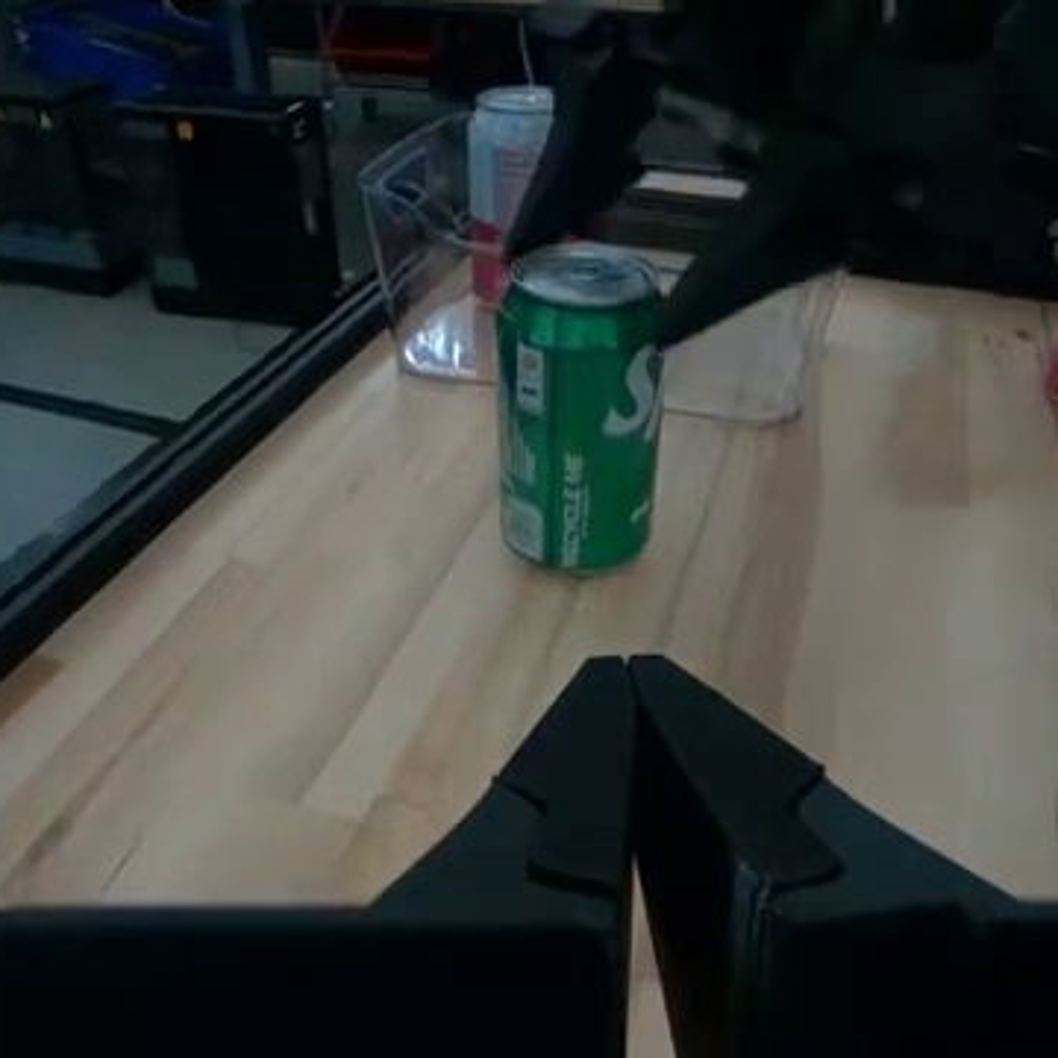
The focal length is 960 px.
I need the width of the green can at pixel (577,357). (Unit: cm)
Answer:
6.1 cm
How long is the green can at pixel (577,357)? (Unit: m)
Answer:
0.128 m
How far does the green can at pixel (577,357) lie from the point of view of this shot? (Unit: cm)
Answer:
33.2 cm
